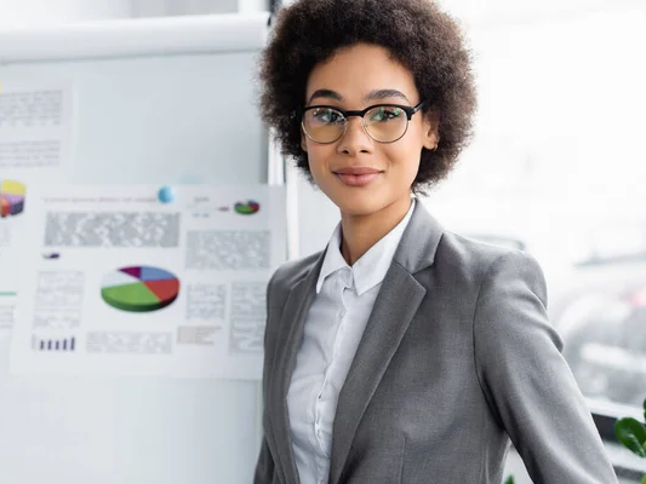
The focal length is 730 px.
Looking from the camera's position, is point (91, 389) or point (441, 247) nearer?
point (441, 247)

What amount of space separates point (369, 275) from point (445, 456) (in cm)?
26

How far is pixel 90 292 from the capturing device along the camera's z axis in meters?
1.30

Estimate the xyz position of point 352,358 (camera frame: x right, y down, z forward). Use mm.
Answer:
(38, 155, 966)

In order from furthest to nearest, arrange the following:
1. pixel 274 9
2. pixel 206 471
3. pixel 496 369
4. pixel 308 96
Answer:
pixel 274 9 → pixel 206 471 → pixel 308 96 → pixel 496 369

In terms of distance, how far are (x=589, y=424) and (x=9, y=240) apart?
104 centimetres

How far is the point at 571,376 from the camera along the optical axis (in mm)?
854

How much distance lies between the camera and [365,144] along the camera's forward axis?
930 mm

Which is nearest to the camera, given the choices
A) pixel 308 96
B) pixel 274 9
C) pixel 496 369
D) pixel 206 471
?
pixel 496 369

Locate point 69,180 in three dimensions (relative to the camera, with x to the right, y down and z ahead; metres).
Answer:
(-0.47, -0.11, 1.34)

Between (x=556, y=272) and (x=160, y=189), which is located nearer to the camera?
(x=160, y=189)

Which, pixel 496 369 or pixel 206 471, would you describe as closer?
pixel 496 369

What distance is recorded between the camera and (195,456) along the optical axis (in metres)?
1.24

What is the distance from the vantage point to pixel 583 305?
174 cm

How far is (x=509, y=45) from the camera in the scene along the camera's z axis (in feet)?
5.71

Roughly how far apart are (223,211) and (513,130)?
79 cm

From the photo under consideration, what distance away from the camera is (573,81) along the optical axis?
1.69 meters

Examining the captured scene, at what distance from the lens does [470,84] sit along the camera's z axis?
3.47 ft

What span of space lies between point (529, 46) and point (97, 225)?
108 cm

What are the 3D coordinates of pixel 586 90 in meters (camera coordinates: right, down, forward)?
(0.60, -0.35, 1.68)

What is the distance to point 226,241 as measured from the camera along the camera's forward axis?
4.26ft

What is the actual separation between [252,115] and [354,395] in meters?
0.62

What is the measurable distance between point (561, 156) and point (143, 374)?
107cm
